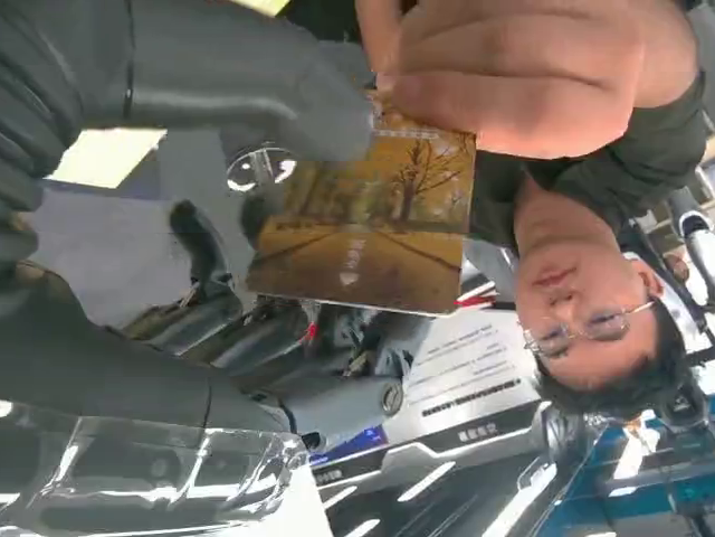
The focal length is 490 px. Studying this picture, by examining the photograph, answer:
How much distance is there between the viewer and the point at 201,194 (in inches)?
64.42

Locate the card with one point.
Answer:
(371, 229)

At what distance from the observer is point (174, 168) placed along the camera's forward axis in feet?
5.297

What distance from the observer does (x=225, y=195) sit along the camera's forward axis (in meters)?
1.702

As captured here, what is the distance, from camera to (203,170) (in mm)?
1687

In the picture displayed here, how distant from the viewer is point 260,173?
2.267m

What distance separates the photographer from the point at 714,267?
1622mm

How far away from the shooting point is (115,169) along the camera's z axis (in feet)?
2.385

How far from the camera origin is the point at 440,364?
25.529 ft
